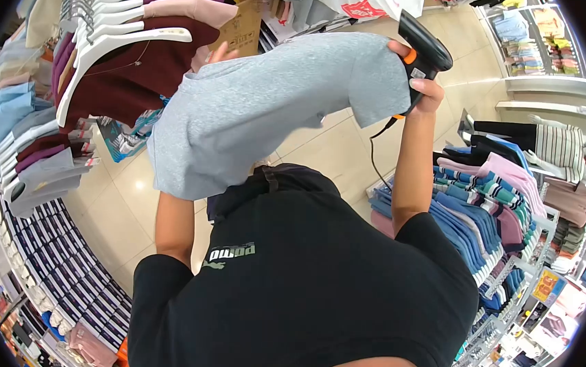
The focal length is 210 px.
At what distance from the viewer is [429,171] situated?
0.352 m

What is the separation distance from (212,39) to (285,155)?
0.960 meters

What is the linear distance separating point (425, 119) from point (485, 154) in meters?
0.932

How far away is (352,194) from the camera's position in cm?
151.7

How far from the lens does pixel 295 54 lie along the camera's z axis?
0.231 metres

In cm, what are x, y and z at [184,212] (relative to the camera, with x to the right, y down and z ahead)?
(-19.9, 5.4, 34.8)

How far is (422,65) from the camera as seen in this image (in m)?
0.213

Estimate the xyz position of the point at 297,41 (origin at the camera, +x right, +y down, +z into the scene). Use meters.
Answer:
(0.008, -0.196, 0.242)

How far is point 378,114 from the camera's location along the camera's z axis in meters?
0.301

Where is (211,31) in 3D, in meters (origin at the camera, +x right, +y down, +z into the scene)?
(-0.200, -0.380, 0.394)

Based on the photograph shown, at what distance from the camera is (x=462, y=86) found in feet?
4.839

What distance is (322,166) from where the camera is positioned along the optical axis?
4.933 ft

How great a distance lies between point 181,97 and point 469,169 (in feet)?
3.940

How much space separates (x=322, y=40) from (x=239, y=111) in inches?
5.82

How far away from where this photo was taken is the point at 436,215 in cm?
66.1

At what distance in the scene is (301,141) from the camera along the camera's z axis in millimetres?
1314

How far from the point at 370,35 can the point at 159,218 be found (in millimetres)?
448
